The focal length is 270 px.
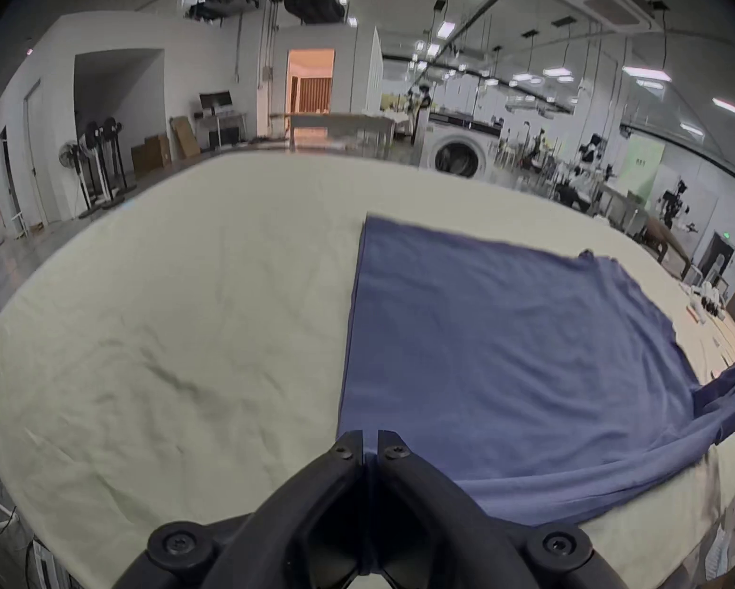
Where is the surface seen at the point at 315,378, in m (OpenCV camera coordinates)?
(-0.042, 0.067, 0.206)

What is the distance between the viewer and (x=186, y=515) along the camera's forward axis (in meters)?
0.105

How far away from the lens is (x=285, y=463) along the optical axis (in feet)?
0.492

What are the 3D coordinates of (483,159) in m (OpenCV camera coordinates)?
(0.905, -1.079, 1.827)

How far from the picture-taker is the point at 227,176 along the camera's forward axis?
2.113 feet

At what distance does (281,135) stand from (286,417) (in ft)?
24.137

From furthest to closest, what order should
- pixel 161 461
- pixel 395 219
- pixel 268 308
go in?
pixel 395 219, pixel 268 308, pixel 161 461

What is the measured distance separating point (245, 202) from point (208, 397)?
424 mm

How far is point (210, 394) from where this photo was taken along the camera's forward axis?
0.179 m

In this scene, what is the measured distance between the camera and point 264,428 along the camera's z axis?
0.167m

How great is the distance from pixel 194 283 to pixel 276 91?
7266mm

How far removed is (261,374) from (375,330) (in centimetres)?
11.2

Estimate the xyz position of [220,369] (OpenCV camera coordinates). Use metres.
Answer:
(-0.124, 0.061, 0.198)

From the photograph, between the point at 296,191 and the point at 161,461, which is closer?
the point at 161,461

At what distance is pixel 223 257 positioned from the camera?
328 mm

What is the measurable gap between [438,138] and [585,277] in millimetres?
1775

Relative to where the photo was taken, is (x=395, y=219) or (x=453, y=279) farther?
(x=395, y=219)

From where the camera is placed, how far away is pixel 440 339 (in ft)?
0.829

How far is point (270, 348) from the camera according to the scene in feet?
0.733

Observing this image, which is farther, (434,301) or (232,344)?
(434,301)

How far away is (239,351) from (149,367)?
91 millimetres

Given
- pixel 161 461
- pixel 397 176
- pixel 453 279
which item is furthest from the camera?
pixel 397 176

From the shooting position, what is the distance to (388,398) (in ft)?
0.652
